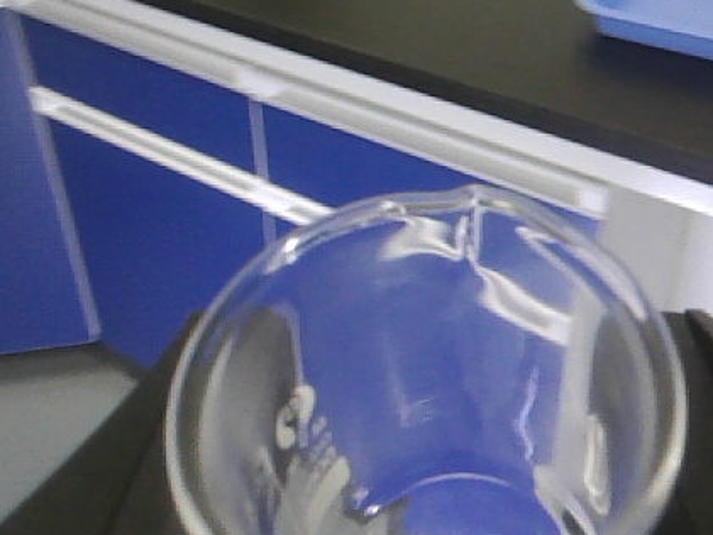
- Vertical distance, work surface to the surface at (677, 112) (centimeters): 0
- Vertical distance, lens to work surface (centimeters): 32
